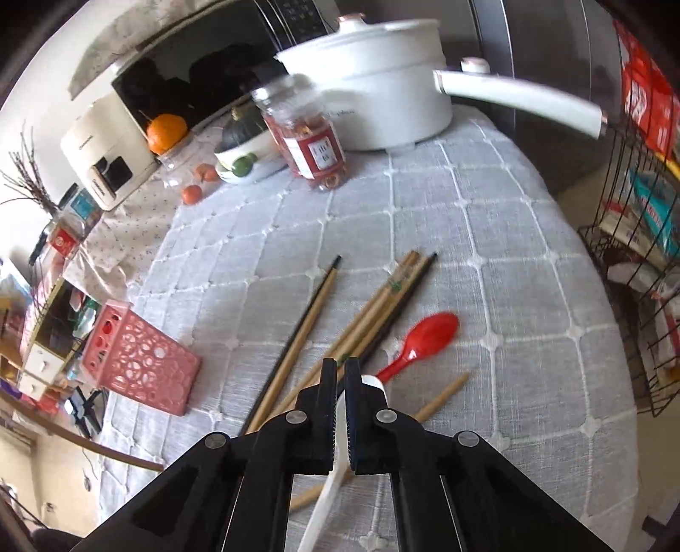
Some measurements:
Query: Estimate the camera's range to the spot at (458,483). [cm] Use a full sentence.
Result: In this image, the depth of the spot at (458,483) is roughly 5.3 centimeters.
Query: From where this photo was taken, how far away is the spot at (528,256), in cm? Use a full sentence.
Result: The spot at (528,256) appears at a camera distance of 17.8 centimeters.
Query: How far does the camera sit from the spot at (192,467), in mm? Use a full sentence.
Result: Seen from the camera, the spot at (192,467) lies at a depth of 53 millimeters.
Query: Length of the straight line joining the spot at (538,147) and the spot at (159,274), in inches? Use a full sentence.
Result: The direct distance between the spot at (538,147) and the spot at (159,274) works out to 30.4 inches.
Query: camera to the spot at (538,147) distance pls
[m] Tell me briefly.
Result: The spot at (538,147) sits 0.374 meters from the camera.
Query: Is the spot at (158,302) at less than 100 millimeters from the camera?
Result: no
